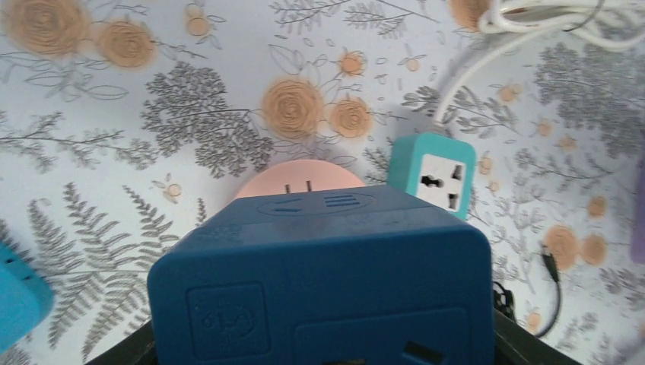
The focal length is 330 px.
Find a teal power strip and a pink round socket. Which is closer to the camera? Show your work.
Teal power strip: pixel (433, 163), depth ≈ 21.5 cm
Pink round socket: pixel (301, 175), depth ≈ 19.3 cm
Depths: 19.3 < 21.5
Answer: pink round socket
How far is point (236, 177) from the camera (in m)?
0.21
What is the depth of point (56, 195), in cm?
18.4
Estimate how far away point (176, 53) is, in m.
0.20
